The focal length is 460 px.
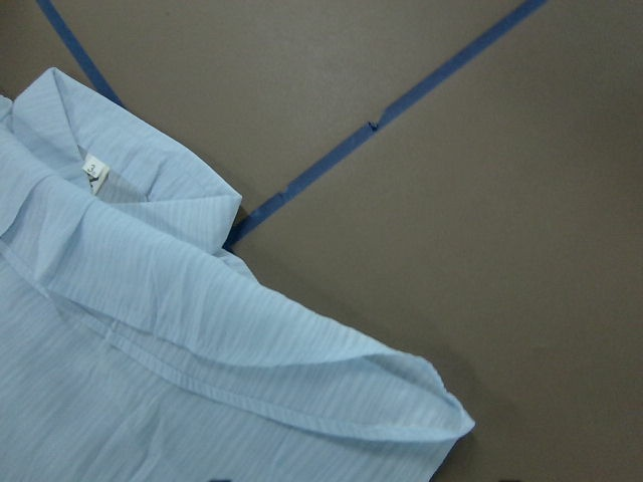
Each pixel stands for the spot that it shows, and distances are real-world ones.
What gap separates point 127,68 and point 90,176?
90 millimetres

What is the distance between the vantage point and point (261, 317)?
25.4 cm

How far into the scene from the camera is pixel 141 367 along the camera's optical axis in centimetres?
27.3

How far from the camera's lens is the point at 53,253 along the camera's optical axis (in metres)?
0.30

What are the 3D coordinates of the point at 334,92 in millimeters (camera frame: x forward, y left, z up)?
(313, -8, 99)

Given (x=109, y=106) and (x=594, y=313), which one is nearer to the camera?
(x=594, y=313)

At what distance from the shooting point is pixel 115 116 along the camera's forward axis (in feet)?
1.11

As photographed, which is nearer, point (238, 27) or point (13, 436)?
point (13, 436)

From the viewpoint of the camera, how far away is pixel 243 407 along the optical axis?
0.26 m

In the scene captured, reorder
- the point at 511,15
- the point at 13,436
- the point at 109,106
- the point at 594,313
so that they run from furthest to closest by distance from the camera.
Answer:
the point at 109,106, the point at 511,15, the point at 13,436, the point at 594,313

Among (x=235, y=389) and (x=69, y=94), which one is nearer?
(x=235, y=389)

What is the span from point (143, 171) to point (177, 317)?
0.11 meters

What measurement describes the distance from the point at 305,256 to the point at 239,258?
41 mm

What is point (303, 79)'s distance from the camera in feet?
1.05

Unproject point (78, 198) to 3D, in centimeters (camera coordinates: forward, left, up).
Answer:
(30.5, 16.0, 2.7)

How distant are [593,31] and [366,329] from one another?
23.5 cm

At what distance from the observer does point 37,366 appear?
0.29 m

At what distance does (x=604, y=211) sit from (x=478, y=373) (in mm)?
115

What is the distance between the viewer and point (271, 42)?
0.33m

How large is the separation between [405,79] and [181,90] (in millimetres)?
160

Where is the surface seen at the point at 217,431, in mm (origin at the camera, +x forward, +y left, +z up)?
(257, 58, -106)

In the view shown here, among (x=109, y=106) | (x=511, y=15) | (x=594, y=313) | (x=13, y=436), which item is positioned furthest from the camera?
(x=109, y=106)

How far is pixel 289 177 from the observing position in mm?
300
